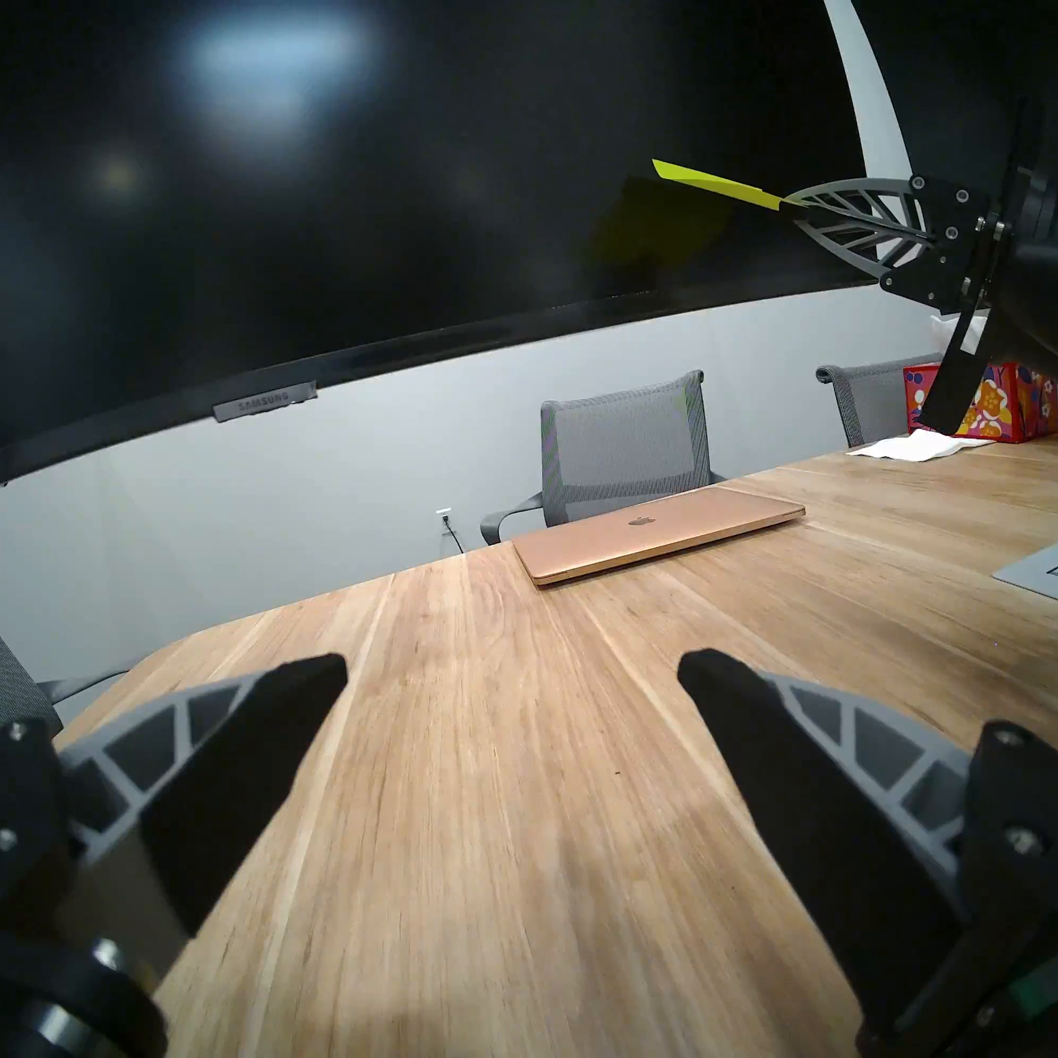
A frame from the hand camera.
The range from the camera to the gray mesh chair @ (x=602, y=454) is 54.6 inches.
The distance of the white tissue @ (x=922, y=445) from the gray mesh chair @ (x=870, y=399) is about 10.0 inches.
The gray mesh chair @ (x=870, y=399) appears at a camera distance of 37.6 inches.
